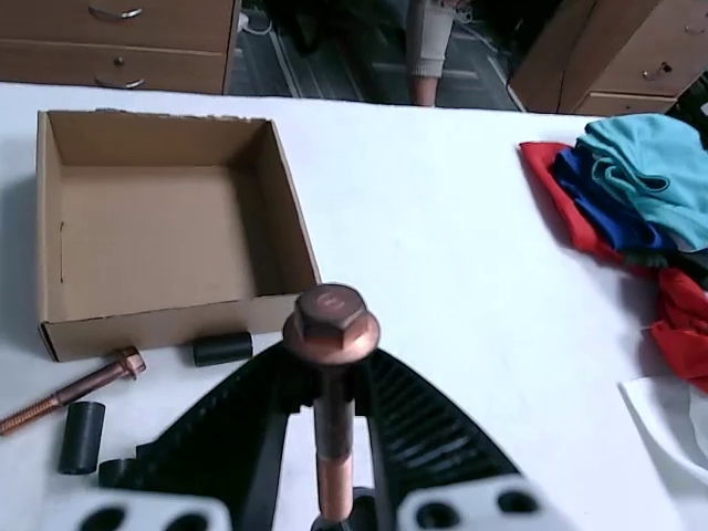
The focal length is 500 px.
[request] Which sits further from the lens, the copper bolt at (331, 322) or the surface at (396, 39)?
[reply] surface at (396, 39)
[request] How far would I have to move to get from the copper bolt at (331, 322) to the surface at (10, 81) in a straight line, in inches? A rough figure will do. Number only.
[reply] 50
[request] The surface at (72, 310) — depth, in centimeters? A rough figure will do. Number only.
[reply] 30
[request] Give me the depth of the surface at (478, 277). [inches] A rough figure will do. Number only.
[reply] 17
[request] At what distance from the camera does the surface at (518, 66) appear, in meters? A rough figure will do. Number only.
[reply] 1.98
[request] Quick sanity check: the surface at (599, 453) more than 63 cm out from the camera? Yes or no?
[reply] No
